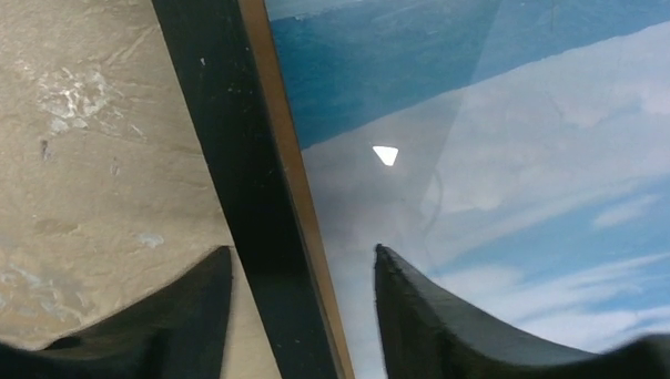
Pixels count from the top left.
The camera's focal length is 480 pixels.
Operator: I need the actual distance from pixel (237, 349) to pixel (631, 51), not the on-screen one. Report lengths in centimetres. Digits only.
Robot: 17.6
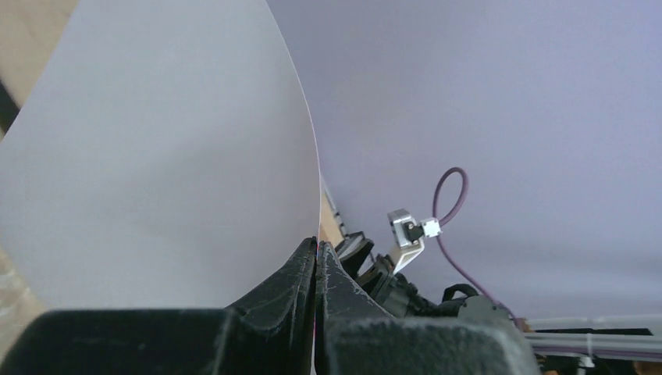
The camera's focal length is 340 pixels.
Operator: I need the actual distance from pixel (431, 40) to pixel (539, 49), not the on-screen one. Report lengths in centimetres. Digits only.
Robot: 17.9
